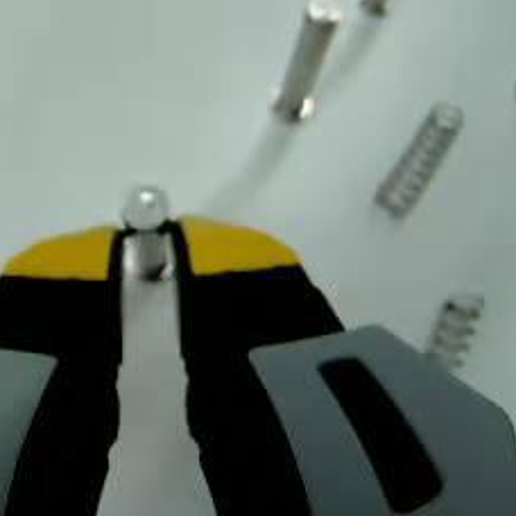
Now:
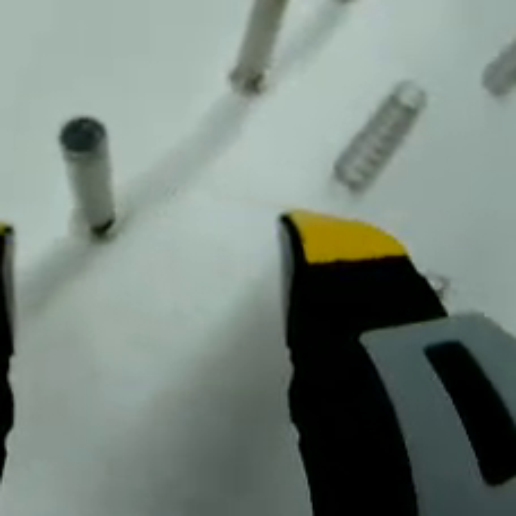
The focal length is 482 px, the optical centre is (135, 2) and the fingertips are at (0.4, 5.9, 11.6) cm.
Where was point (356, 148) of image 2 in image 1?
[398, 173]
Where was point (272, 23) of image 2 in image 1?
[316, 59]
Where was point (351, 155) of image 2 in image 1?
[394, 180]
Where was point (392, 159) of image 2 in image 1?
[432, 182]
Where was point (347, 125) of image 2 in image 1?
[386, 149]
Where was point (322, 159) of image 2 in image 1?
[364, 185]
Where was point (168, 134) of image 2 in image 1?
[216, 168]
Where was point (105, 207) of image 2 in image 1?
[160, 251]
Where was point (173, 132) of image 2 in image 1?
[220, 166]
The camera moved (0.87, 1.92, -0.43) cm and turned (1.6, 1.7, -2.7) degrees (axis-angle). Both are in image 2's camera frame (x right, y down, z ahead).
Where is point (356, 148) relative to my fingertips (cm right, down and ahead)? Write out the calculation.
Match in image 1: (398, 173)
Lens distortion: too large to triangulate
Estimated depth ≈ 15.9 cm
Right of the camera ≈ 8.2 cm
Down from the camera ≈ 5.4 cm
From the fingertips = (right, down, depth) − fingertips = (8.2, 5.4, 15.9) − (0.4, 5.9, 11.6) = (7.8, -0.5, 4.3) cm
Is that point where the fingertips would close? no
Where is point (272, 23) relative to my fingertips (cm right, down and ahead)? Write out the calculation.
Match in image 1: (316, 59)
Lens distortion: large, but it mostly cancels out here
Without the rotation = (316, 59) rotated by (-1.6, -1.7, 2.7) degrees = (297, 80)
Disparity in y = 80 − 23 = 57 px
Pixels from centre = 80 − 2 = 78 px
Depth = (focal length × move down − pixels from centre × move ahead) ÷ disparity = (482 × 1.92 − 78 × (-0.43)) ÷ 57 = (925.44 − (-33.54)) ÷ 57 = 958.98 ÷ 57 = 16.8 cm
Right of the camera = (x − centre x) × depth ÷ focal length = (272 − 135) × 16.8 ÷ 482 = 4.8 cm
Down from the camera = (y − centre y) × depth ÷ focal length = (23 − 2) × 16.8 ÷ 482 = 0.7 cm
From the fingertips = (right, down, depth) − fingertips = (4.8, 0.7, 16.8) − (0.4, 5.9, 11.6) = (4.4, -5.2, 5.2) cm
Is that point where the fingertips would close? no
